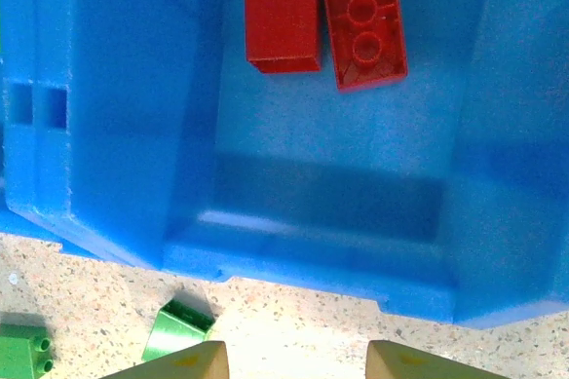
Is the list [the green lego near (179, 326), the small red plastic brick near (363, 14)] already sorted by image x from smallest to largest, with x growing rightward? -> yes
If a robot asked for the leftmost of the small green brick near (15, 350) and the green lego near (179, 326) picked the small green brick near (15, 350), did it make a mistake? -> no
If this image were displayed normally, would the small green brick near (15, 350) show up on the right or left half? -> left
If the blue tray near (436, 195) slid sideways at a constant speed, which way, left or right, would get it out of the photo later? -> left
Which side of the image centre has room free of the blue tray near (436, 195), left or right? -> left
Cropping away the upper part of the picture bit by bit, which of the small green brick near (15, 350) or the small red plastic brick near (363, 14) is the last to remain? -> the small green brick
